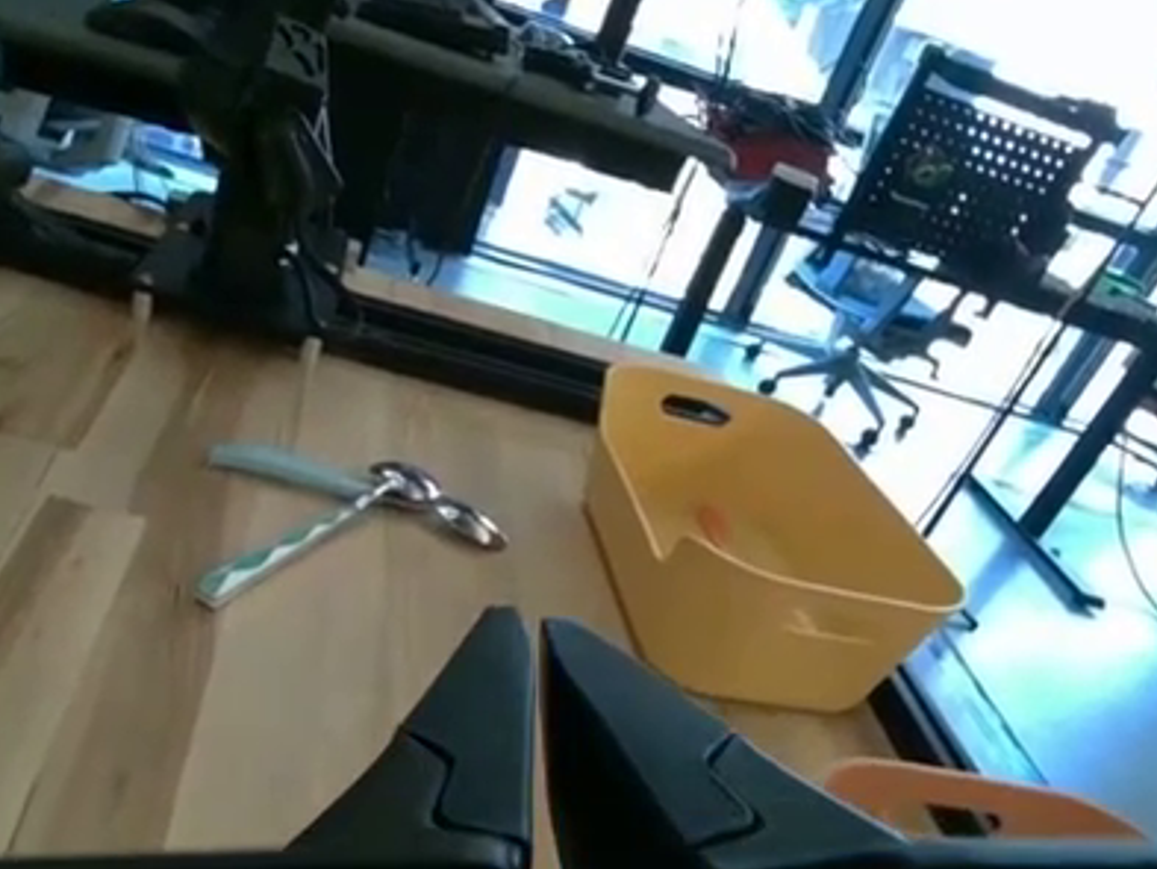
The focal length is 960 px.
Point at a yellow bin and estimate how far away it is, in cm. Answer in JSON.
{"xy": [784, 584], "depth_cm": 39.6}
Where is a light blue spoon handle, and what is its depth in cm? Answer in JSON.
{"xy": [266, 461], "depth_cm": 48.9}
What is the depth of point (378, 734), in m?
0.362
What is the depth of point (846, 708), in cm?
45.5
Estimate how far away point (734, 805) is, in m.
0.063
